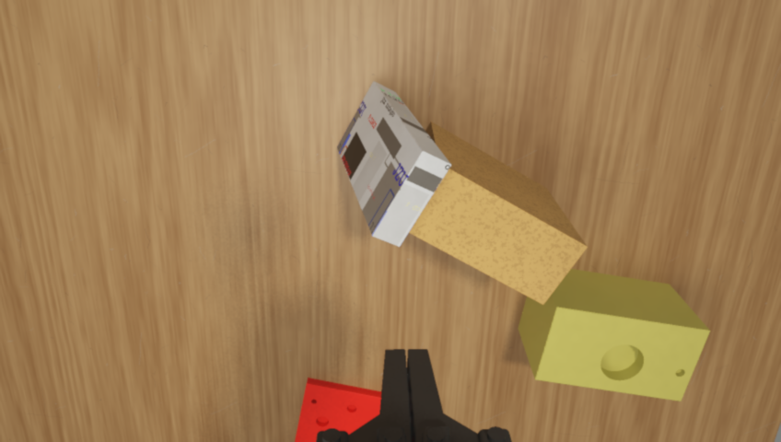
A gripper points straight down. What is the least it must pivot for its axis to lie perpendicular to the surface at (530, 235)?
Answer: 0°.
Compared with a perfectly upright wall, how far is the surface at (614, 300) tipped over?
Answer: 0°.
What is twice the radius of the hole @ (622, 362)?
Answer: 3 cm.
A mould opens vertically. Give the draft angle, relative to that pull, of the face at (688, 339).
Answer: 90°.
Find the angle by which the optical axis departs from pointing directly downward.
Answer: 22°.
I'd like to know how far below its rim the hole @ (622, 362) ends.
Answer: 1 cm.
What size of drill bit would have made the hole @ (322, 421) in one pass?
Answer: 1 cm.
